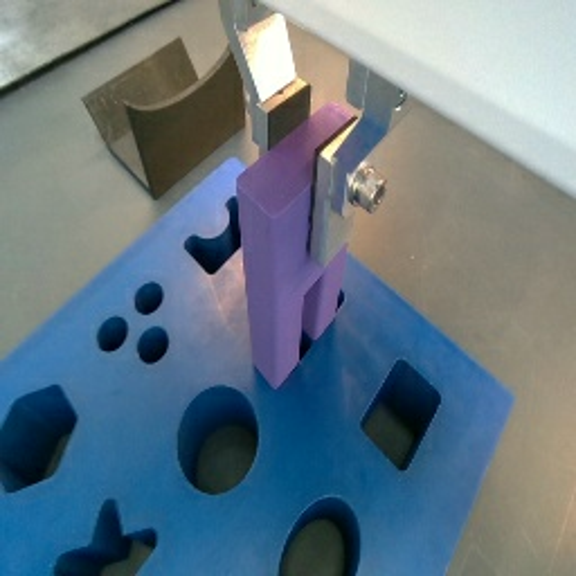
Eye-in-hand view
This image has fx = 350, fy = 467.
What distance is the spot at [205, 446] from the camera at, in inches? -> 9.0in
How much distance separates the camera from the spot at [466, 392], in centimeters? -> 19.5cm
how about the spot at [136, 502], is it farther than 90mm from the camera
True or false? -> true
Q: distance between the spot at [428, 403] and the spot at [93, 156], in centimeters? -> 35.1cm
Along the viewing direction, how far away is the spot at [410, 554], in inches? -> 6.3in
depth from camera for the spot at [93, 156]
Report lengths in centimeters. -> 35.7cm
